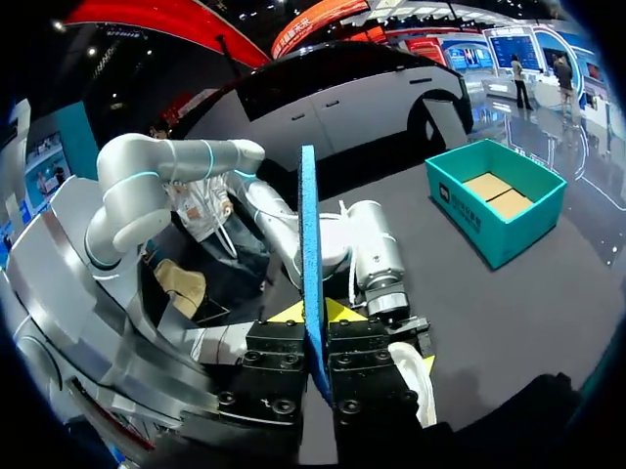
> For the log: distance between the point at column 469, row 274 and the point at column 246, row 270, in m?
Approximately 1.53 metres.
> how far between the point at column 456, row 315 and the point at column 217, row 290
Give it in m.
Looks like 2.38 metres.
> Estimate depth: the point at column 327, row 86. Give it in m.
About 2.04 metres.
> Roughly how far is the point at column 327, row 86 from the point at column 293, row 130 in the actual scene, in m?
Approximately 0.68 metres.
